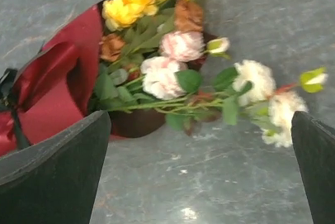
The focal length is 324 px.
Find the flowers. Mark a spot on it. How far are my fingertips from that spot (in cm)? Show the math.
Where the fingertips would meet: pixel (199, 119), depth: about 14.9 cm
Flowers: pixel (190, 58), depth: about 46.4 cm
Forward = object depth - fingertip depth = 46.4 - 14.9 = 31.5 cm
Right of the fingertips: about -1.8 cm
Down from the fingertips: about -4.4 cm
Straight-line distance = sqrt(forward^2 + right^2 + down^2) = sqrt(31.5^2 + (-1.8)^2 + (-4.4)^2) = 31.9 cm
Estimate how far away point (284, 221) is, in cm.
40.2
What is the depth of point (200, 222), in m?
0.43
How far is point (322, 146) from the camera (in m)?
0.11
